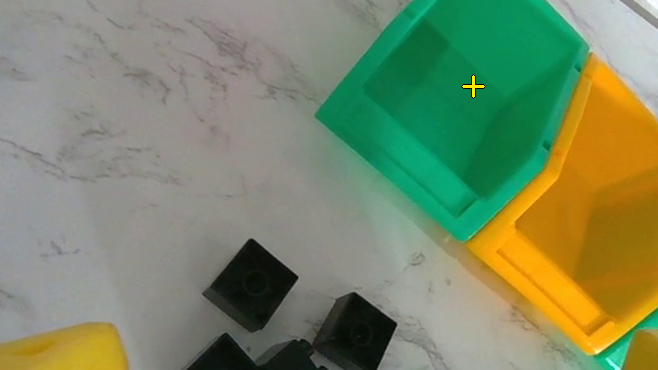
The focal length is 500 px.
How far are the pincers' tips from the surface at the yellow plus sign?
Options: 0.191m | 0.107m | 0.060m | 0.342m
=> 0.342m
